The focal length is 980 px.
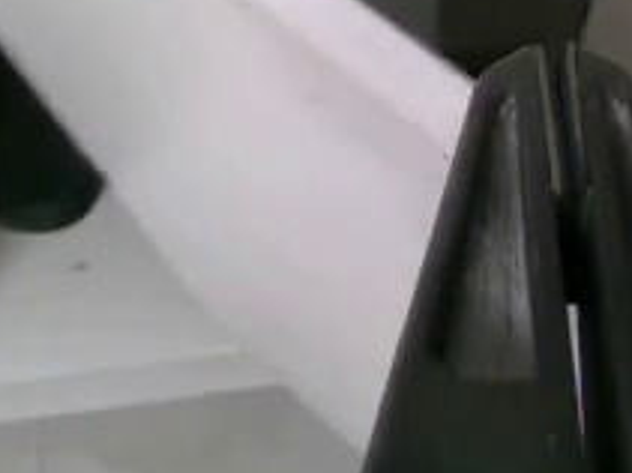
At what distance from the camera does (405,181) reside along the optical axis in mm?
178

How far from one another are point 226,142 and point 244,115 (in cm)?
3.3

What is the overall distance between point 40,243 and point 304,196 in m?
0.705

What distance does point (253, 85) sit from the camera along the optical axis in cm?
20.6

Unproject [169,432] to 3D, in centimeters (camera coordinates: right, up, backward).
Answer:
(-13.8, -18.8, -103.1)

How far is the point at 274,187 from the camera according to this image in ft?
0.861

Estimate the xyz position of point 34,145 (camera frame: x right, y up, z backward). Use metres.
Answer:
(-0.177, 0.061, -0.669)

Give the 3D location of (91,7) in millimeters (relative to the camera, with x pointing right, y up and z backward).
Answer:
(-55, 58, -254)

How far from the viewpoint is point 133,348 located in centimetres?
88.9

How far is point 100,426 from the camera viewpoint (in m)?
1.040

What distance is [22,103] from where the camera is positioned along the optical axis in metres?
0.674

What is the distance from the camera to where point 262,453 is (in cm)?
101.7

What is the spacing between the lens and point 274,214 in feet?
0.953

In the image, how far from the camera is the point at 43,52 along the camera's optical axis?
353mm
